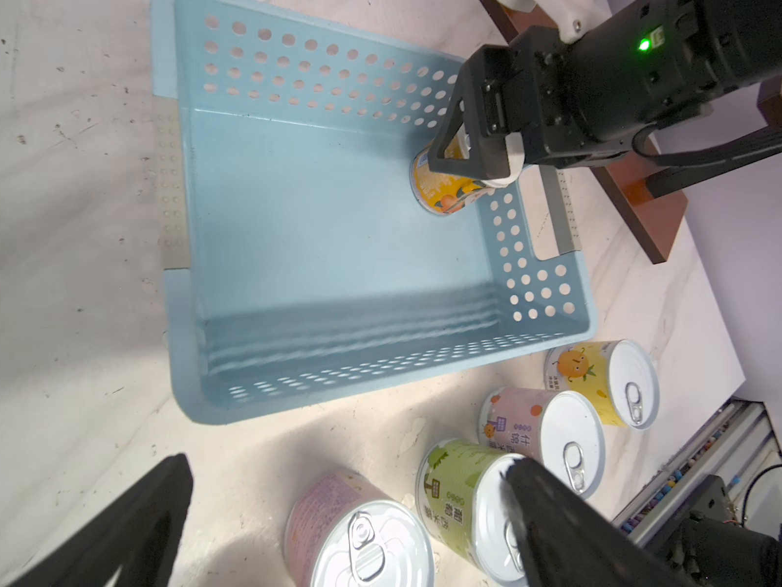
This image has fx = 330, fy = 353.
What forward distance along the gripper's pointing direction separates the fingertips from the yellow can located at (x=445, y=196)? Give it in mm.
around 233 mm
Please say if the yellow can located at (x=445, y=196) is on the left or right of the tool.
right
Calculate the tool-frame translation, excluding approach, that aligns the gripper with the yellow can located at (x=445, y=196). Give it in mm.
82 mm to the right, then 24 mm up
